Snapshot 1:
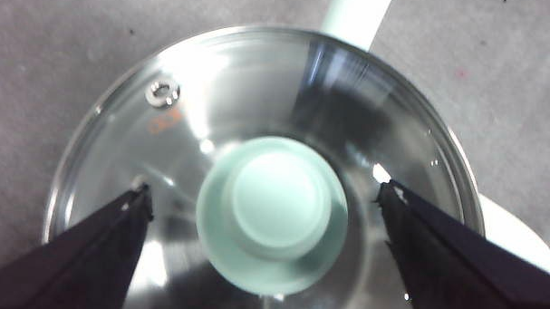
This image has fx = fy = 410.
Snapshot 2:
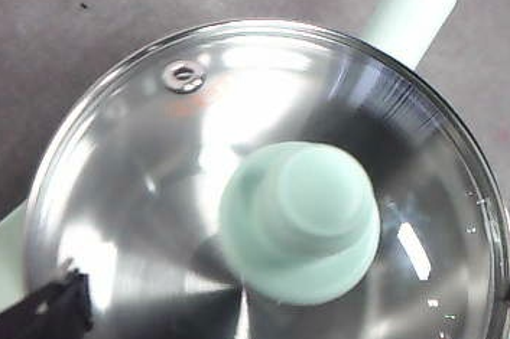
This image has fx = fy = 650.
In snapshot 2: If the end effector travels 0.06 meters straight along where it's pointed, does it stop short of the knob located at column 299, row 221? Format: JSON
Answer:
{"result": false}
